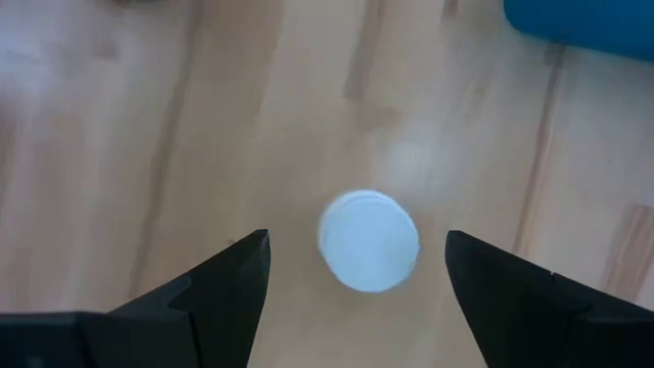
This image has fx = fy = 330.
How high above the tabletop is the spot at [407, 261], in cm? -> 7.0 centimetres
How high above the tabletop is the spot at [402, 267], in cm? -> 7.0 centimetres
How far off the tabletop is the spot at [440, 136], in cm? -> 0.0 centimetres
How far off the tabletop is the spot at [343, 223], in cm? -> 7.0 centimetres
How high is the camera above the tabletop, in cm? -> 19.6 centimetres
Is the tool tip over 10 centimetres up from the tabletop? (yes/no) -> No
